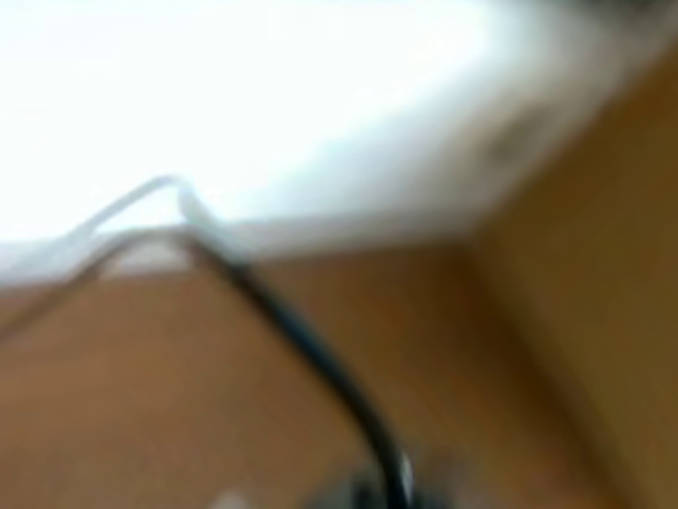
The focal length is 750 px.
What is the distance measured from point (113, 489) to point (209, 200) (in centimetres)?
29.3

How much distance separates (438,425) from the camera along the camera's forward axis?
2.821 ft

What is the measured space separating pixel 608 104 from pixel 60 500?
815 mm

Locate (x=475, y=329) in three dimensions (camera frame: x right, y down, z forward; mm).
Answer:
(188, 102, 1005)

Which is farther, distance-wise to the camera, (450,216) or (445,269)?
(450,216)

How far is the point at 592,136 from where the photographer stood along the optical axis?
1020 mm

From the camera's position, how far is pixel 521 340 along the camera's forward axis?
1.051 meters

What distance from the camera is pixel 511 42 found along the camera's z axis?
2.512 ft

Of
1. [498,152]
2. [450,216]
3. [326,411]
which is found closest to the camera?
[326,411]

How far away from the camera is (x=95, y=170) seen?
0.640 metres

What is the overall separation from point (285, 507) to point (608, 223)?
0.599 metres

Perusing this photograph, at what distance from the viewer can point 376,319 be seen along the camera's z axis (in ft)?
2.975

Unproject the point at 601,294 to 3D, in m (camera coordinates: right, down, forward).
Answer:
(0.373, 0.057, 1.024)

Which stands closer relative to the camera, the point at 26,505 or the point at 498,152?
the point at 26,505

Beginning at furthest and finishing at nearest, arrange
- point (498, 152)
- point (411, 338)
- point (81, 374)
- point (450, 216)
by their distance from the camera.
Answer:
1. point (450, 216)
2. point (498, 152)
3. point (411, 338)
4. point (81, 374)

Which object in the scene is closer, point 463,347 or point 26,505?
point 26,505

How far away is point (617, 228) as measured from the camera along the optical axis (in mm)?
1000

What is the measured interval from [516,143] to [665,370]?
1.206 feet

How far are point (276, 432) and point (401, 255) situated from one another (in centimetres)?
35.6

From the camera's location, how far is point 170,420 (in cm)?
67.9

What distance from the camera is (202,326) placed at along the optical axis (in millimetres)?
757

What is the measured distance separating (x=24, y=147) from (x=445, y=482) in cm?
53.6

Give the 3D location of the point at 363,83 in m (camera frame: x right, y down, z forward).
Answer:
(0.024, -0.161, 0.710)
